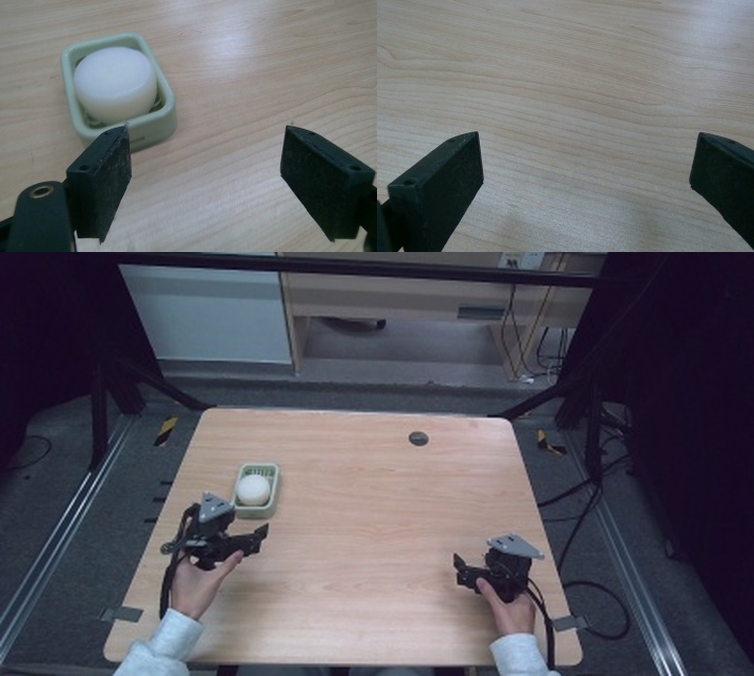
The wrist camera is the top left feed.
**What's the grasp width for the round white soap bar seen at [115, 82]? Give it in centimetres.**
6 cm

